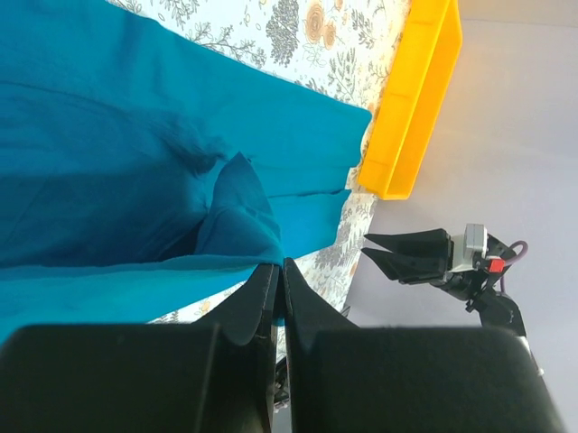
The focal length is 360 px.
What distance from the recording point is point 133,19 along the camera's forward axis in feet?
0.684

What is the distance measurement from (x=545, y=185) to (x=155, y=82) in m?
0.804

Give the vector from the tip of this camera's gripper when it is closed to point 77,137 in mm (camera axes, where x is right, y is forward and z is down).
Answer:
(-119, 58, -67)

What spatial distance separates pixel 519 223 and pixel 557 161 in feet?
0.466

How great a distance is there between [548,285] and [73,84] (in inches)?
35.35

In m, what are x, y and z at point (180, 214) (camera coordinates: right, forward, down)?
(-0.086, 0.300, -0.005)

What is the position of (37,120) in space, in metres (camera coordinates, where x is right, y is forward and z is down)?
(-0.130, 0.186, -0.053)

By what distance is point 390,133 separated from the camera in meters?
0.637

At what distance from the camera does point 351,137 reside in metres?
0.565

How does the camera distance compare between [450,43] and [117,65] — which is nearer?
[117,65]

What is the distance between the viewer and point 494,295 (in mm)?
561

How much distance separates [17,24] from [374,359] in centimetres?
21.6

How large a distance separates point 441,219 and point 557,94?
1.103ft

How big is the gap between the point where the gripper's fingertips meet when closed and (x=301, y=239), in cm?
39.1

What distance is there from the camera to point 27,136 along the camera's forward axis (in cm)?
18.5

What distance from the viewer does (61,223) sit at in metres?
0.217

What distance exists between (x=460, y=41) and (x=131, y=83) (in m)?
0.781

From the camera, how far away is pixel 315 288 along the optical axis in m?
0.688

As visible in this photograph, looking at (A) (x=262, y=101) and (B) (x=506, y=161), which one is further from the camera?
(B) (x=506, y=161)

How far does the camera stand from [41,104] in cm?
18.5

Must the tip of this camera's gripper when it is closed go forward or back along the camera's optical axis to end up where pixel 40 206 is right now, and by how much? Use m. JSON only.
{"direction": "forward", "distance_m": 0.054}

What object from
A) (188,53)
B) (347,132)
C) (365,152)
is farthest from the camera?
(365,152)

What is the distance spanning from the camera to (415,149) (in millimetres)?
827

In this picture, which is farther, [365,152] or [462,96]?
[462,96]

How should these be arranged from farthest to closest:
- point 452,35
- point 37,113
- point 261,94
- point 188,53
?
point 452,35
point 261,94
point 188,53
point 37,113

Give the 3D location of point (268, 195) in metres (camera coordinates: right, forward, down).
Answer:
(-0.016, 0.417, -0.029)

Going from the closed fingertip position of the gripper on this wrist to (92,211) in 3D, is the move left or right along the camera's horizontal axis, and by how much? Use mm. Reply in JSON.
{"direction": "left", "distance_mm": 124}
